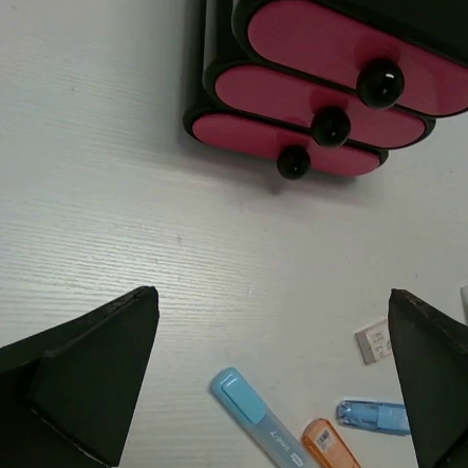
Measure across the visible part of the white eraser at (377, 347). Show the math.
Actual size ~ 3.1 cm
Edge pixels: (370, 327), (382, 359)
Apparent size = sqrt((382 - 370)**2 + (359 - 327)**2) = 34 px
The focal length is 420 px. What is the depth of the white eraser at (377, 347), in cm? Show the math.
Distance from the camera = focal length * actual size / apparent size = 420 * 3.1 / 34 = 38.3 cm
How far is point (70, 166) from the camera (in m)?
0.317
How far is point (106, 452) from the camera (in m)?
0.109
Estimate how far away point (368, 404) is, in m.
0.377
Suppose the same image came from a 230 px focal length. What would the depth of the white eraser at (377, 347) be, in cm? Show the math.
Distance from the camera = focal length * actual size / apparent size = 230 * 3.1 / 34 = 21.0 cm
